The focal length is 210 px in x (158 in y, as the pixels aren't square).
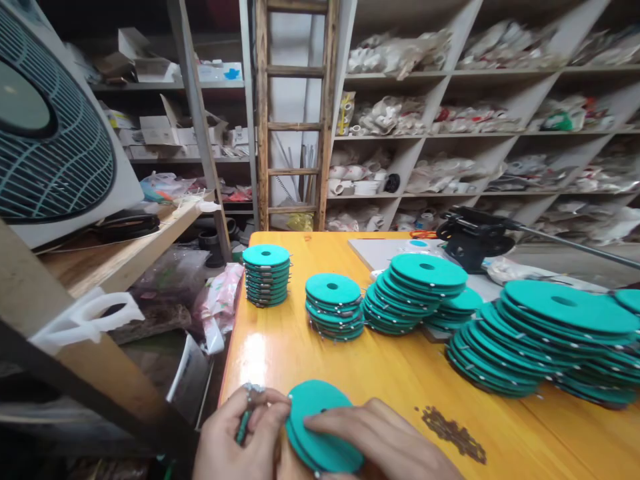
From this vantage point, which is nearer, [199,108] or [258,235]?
[199,108]

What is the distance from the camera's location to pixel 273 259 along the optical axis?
0.338 metres

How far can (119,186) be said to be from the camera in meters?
0.252

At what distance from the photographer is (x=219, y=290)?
42.4cm

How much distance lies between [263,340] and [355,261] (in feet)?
1.133

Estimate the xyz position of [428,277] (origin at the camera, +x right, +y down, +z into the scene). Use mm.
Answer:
(122, 58, 292)

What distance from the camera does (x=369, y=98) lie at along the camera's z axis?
4.720 ft

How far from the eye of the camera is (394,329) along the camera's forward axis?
347 millimetres

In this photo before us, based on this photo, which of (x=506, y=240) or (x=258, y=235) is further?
(x=258, y=235)

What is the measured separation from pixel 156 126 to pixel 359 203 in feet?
4.695

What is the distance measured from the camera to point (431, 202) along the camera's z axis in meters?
2.003

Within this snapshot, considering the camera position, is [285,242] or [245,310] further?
[285,242]

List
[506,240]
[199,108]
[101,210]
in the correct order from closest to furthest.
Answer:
1. [101,210]
2. [199,108]
3. [506,240]

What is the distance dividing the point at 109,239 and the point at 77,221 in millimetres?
41

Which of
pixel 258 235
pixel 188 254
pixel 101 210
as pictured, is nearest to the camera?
pixel 101 210

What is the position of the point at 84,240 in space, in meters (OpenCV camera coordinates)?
(-0.282, 0.002, 0.195)

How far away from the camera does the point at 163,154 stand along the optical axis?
96.5cm

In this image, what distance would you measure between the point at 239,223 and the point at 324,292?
1.239 metres

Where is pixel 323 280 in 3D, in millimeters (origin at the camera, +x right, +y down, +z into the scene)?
(3, 84, 348)

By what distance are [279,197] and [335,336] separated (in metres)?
1.328

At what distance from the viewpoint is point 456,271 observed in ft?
1.032

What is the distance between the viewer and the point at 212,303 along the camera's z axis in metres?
0.384

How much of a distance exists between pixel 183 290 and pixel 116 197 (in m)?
0.335
